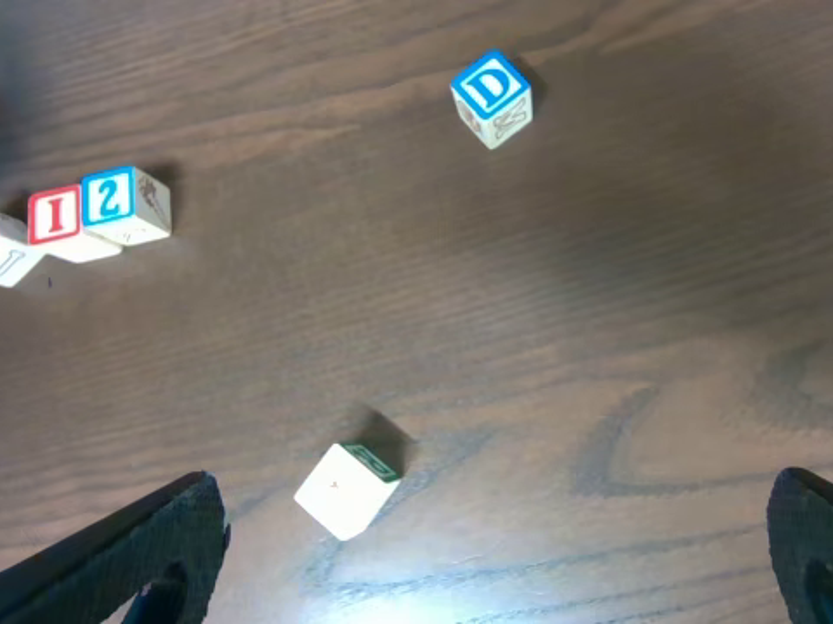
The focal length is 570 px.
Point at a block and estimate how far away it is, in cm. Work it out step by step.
Position in the image: (490, 89)
Opposite edges: (470, 68), (517, 130)
Apparent span = √((517 - 470)² + (130 - 68)²) = 78 px
True span ≈ 3.9 cm
Distance = focal length · true span / apparent span = 570 · 3.9 / 78 = 28.5 cm
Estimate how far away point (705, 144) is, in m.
0.29
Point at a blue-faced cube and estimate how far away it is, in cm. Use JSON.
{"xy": [124, 210], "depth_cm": 28.4}
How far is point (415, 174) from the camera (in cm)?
30.4
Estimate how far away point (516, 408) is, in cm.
27.2
